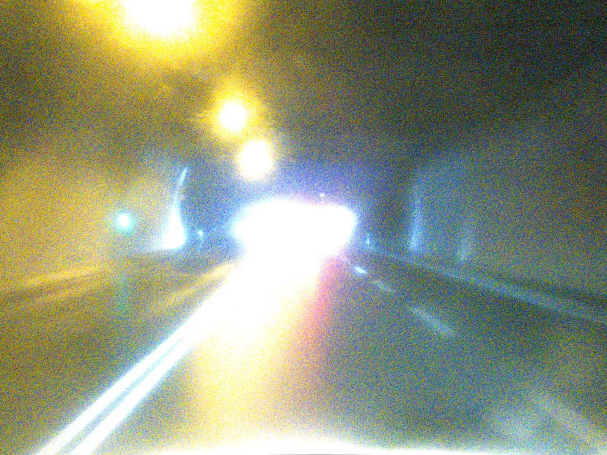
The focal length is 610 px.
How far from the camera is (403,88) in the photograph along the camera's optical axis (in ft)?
49.4

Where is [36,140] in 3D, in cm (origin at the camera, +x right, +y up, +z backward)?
(-677, 212, -1570)

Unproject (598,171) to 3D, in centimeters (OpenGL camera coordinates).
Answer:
(696, 126, -1431)

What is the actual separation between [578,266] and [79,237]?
1434 cm

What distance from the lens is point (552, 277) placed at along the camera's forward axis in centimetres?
1628

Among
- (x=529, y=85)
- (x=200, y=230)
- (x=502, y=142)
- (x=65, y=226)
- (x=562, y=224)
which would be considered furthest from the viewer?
(x=200, y=230)

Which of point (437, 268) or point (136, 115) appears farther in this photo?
point (437, 268)

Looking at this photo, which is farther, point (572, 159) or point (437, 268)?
point (437, 268)

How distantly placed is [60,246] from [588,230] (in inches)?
568

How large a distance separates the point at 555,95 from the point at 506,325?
24.6ft

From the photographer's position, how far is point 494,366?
6970 mm

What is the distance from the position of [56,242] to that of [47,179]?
5.64 feet

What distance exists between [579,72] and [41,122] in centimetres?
1298

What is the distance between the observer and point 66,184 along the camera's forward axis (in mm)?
18648

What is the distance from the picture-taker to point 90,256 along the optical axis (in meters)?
20.6

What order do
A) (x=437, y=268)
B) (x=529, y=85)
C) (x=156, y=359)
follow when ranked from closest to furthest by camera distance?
(x=156, y=359) < (x=529, y=85) < (x=437, y=268)

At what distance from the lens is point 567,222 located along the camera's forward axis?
15711mm

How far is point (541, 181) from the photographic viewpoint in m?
17.3

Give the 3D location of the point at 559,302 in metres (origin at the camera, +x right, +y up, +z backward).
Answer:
(5.26, -1.47, -12.47)

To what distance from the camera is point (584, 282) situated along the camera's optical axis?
577 inches

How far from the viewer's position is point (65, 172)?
1825cm

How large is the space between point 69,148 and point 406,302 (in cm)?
1117

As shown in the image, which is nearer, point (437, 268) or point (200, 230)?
point (437, 268)
